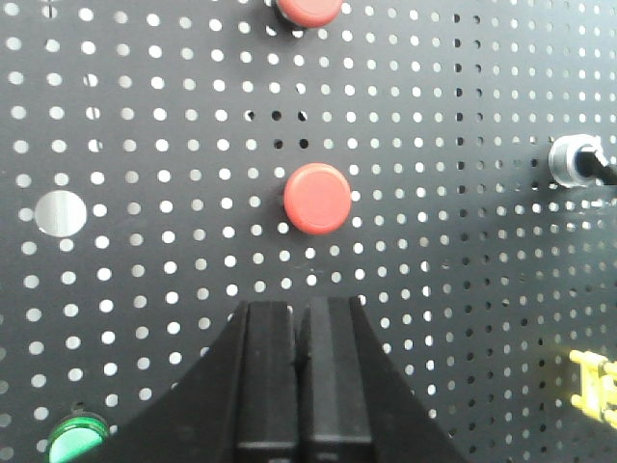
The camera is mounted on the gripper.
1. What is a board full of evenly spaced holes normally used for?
It is normally used for mounting or hanging things such as tools and parts.
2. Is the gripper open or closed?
The gripper looks closed, with its two dark fingers together.
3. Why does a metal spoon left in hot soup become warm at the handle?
Heat travels along the metal by conduction.
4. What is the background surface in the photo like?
It is a dark panel covered in rows of small holes.
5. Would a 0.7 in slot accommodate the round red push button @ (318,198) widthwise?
nope
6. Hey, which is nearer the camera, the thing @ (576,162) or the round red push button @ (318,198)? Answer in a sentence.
The nearer one is the round red push button.
